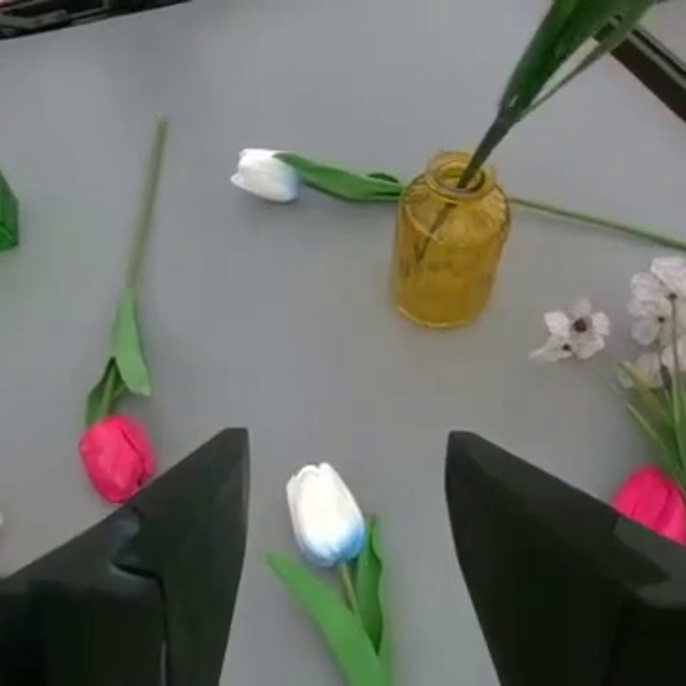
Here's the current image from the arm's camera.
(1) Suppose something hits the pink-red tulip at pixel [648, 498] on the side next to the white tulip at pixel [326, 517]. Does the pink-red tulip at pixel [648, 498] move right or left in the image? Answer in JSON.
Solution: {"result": "right"}
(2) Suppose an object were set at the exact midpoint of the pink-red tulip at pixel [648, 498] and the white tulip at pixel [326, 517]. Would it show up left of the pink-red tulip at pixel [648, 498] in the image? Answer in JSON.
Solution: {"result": "yes"}
